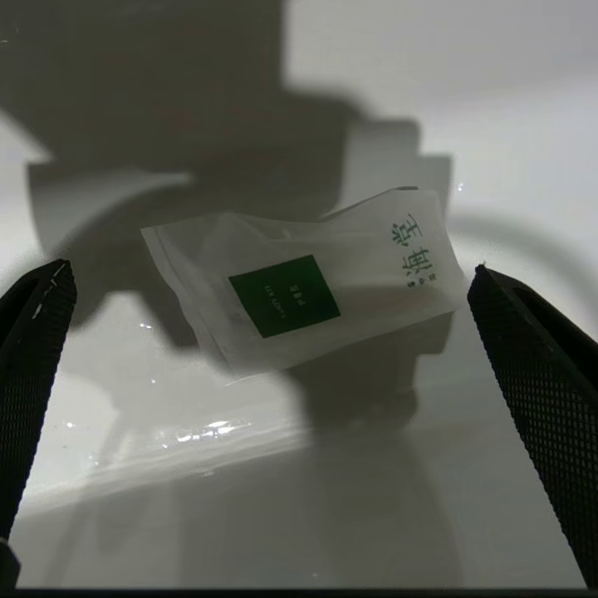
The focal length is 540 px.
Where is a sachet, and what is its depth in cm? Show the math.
Position in the image: (305, 286)
Endpoints: (181, 306), (451, 246)
Span in pixels = sqrt((451 - 181)^2 + (306 - 246)^2) = 277 px
Actual span ≈ 8.9 cm
Distance = focal length * actual span / span in pixels = 540 * 8.9 / 277 = 17.4 cm
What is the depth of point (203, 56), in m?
0.160
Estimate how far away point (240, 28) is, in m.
0.158
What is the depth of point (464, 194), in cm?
18.2
